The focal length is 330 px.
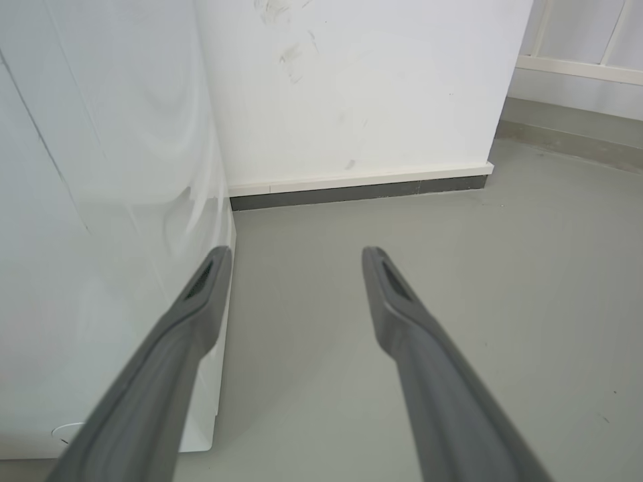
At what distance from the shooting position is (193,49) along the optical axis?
516mm

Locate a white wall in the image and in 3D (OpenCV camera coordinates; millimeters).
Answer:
(347,87), at (59, -346, 747)

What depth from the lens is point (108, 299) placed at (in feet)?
0.71

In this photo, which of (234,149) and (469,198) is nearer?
(234,149)

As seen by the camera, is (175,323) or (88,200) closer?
(175,323)

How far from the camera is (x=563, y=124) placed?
1190 millimetres

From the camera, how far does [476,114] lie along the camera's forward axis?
0.83 meters

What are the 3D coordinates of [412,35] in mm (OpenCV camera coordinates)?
(192, -434, 703)

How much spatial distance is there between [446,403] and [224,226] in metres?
0.63

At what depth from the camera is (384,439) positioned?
45.6cm

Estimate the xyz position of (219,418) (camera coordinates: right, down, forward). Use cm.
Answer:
(-15.0, 26.2, 47.4)

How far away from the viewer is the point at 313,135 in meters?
0.81

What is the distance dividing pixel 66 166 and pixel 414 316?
0.19 meters

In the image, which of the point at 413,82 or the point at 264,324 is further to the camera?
the point at 413,82

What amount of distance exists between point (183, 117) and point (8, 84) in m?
0.31

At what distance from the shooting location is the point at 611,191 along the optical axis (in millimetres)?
959

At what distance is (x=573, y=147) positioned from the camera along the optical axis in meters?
1.13

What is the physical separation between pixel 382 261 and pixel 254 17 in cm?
72.0
